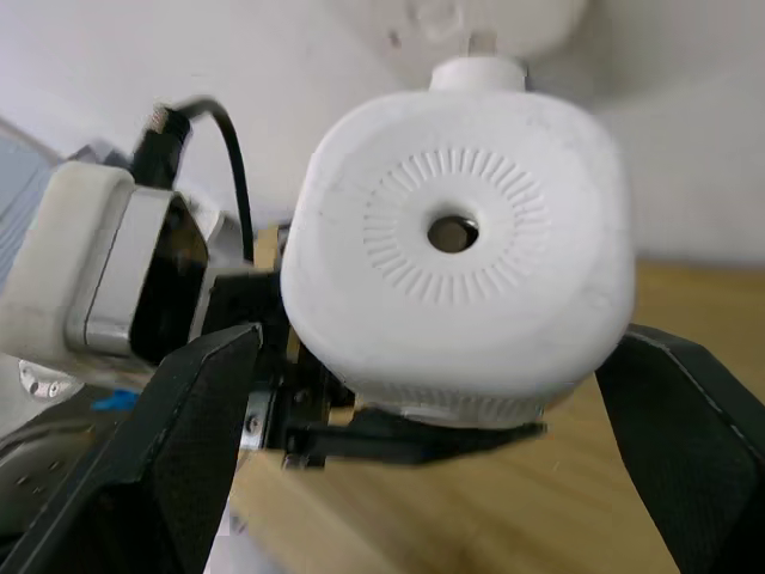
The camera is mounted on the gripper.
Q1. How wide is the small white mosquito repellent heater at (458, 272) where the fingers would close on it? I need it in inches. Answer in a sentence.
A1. To grasp the small white mosquito repellent heater at (458, 272), the gripper must open about 2.4 in.

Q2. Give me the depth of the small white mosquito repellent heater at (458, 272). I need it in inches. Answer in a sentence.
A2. The range from the camera to the small white mosquito repellent heater at (458, 272) is 2.9 in.

